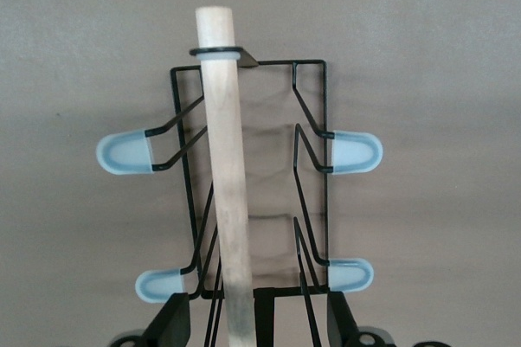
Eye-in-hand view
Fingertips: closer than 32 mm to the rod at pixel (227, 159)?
No

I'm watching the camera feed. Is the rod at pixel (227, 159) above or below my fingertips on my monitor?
Above

